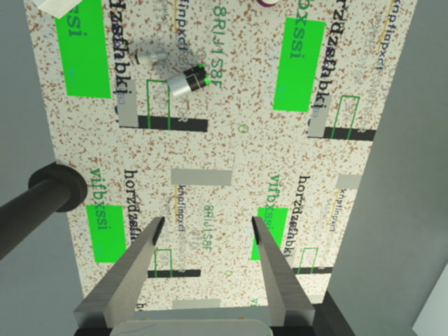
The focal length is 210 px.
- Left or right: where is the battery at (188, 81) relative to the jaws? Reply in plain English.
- To center on the battery at (188, 81), the arm must translate left.
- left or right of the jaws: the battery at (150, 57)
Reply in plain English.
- The side of the gripper that the battery at (150, 57) is on is the left.
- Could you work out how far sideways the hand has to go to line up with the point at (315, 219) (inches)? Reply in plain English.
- With respect to the gripper tips, the lateral displacement of the point at (315, 219) is 8.7 inches right.
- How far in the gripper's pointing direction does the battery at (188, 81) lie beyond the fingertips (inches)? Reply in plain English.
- Counting only the direction the gripper points, the battery at (188, 81) is ahead of the jaw tips by 8.5 inches.
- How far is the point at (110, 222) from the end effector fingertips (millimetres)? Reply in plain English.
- The point at (110, 222) lies roughly 357 millimetres from the fingertips.
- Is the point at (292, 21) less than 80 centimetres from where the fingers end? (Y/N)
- Y
